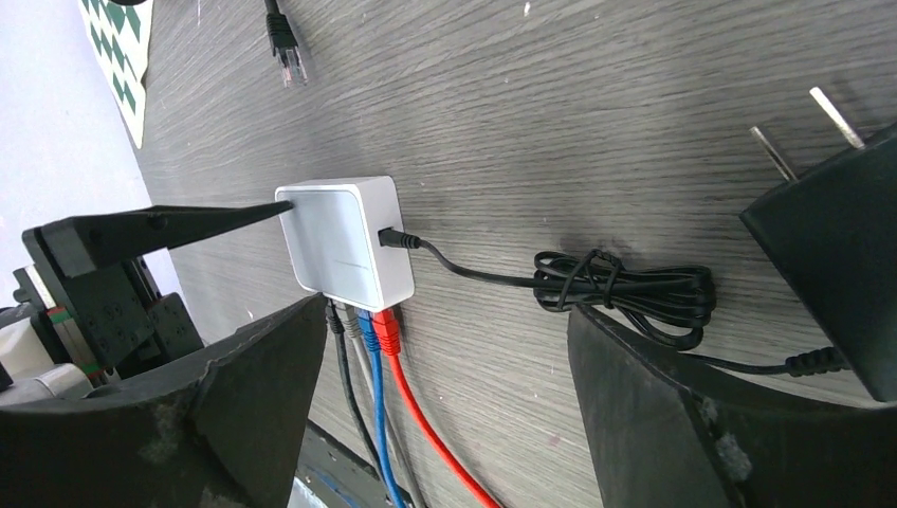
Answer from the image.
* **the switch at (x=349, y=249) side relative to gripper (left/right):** left
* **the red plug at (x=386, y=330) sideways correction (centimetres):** 3.4 left
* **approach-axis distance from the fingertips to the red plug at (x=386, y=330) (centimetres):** 5.2
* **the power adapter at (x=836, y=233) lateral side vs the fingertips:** right
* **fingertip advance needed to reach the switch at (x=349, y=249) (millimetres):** 76
